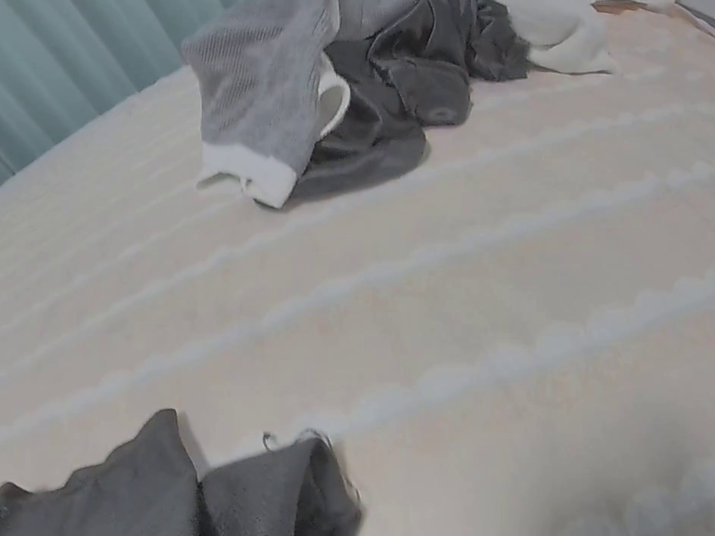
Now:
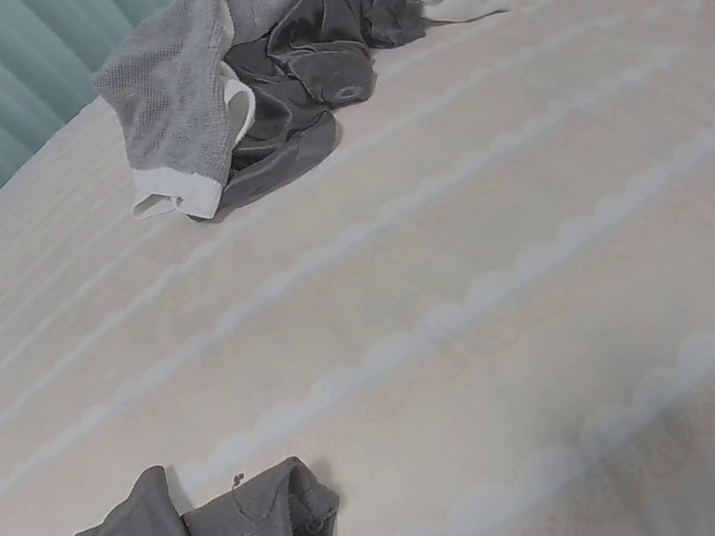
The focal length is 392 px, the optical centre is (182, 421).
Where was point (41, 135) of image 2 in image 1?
[111, 98]
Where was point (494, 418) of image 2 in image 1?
[542, 472]
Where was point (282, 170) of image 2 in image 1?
[362, 175]
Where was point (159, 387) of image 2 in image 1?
[191, 365]
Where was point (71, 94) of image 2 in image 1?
[148, 64]
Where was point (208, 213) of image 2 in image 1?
[276, 201]
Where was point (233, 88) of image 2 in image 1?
[329, 81]
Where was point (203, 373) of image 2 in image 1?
[241, 361]
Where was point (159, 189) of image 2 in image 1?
[229, 167]
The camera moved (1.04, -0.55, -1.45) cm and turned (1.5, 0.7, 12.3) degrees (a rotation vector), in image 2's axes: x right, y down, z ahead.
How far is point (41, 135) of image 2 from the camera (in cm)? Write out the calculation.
Match in image 1: (111, 98)
Lens distortion: too large to triangulate
Depth by eye: about 119.6 cm
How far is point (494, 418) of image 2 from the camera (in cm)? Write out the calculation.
Match in image 1: (542, 472)
Lens distortion: too large to triangulate
Depth by eye: about 12.5 cm
